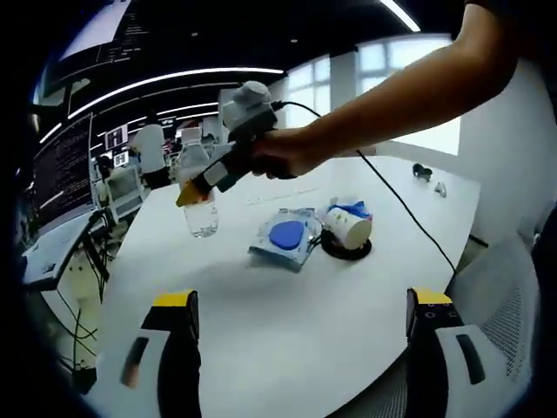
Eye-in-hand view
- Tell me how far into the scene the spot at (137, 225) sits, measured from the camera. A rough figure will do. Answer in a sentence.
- Looking through the camera, the spot at (137, 225) is about 474 millimeters away.
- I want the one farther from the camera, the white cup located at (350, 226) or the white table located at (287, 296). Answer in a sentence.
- Comparing the white table located at (287, 296) and the white cup located at (350, 226), the more distant object is the white cup.
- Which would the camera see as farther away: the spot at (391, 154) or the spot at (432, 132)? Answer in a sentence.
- From the camera's viewpoint, the farther of the spot at (391, 154) and the spot at (432, 132) is the spot at (391, 154).
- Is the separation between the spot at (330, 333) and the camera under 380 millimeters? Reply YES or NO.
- YES
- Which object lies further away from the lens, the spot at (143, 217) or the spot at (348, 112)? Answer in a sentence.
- Comparing the spot at (143, 217) with the spot at (348, 112), the object at greater depth is the spot at (143, 217).
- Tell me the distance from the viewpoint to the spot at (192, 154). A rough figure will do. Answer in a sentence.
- Relative to the camera, the spot at (192, 154) sits at a depth of 230 millimeters.
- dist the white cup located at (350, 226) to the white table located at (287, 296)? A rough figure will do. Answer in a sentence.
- The 3D distance between the white cup located at (350, 226) and the white table located at (287, 296) comes to 166 millimeters.
